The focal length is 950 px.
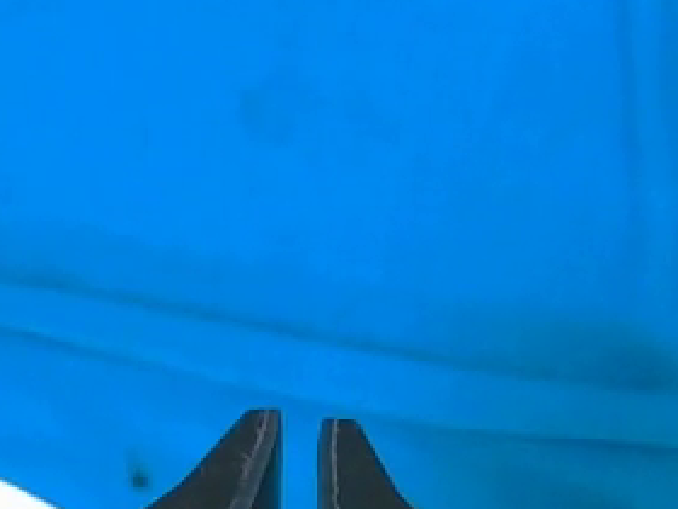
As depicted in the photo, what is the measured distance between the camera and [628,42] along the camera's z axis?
0.252m

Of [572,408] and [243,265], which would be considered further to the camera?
[243,265]

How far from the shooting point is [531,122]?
0.263 m

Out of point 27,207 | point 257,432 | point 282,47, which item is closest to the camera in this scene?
point 257,432

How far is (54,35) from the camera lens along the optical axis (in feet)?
1.066

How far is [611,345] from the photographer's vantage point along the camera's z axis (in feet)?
0.846

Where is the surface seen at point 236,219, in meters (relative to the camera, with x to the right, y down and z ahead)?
(-0.033, -0.011, 0.302)

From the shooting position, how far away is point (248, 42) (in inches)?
11.64

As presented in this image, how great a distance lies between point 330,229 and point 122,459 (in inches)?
4.48

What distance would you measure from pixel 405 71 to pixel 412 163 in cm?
2.6

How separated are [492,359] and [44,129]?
0.172m

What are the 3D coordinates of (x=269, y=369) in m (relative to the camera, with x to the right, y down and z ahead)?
(-0.022, 0.037, 0.300)

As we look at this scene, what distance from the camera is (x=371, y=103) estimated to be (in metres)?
0.281

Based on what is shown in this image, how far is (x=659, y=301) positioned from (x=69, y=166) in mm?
197

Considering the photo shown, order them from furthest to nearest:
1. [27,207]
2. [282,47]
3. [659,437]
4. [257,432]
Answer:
[27,207] > [282,47] > [659,437] > [257,432]

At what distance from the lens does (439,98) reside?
0.273 m

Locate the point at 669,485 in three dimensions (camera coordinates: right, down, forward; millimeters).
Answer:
(90, 63, 254)

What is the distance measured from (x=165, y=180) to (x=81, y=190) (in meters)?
0.034

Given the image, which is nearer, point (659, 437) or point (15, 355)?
point (659, 437)

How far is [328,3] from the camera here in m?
0.285

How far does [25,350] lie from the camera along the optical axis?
0.339m

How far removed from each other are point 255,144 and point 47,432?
0.133m

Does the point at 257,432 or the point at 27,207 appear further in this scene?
the point at 27,207
